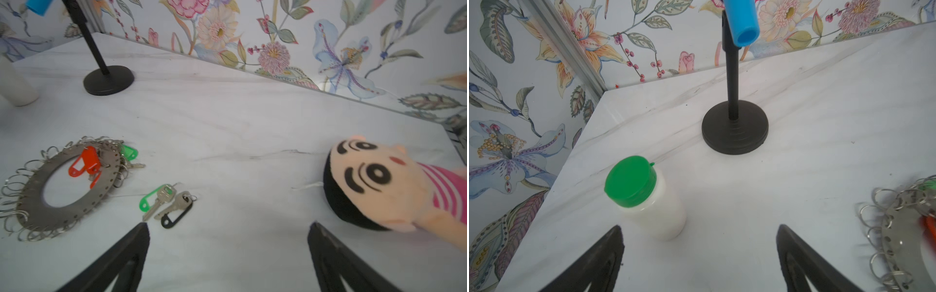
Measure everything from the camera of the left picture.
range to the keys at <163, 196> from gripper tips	18 cm
